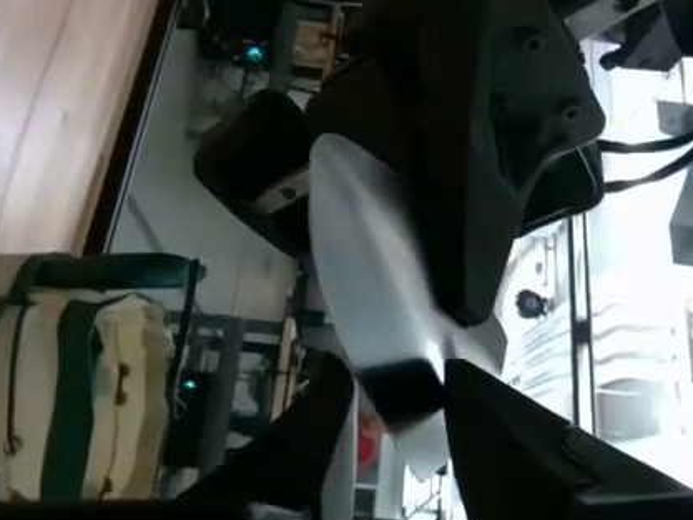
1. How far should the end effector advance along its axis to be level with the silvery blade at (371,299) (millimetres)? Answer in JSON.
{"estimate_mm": 7}
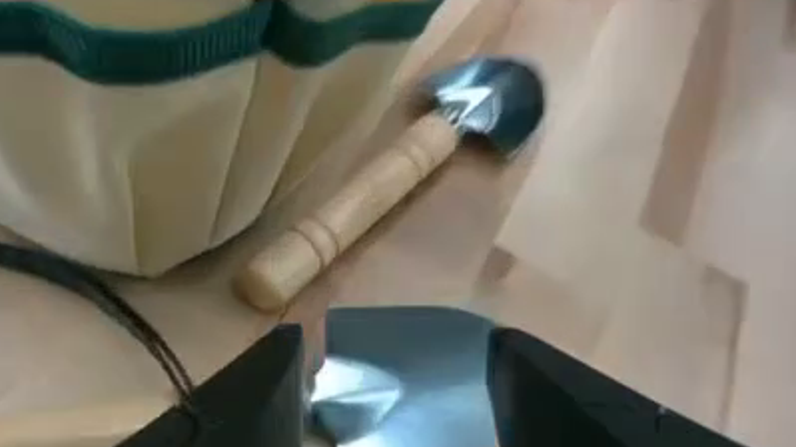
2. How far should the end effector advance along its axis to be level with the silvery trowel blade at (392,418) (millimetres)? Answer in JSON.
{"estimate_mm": 53}
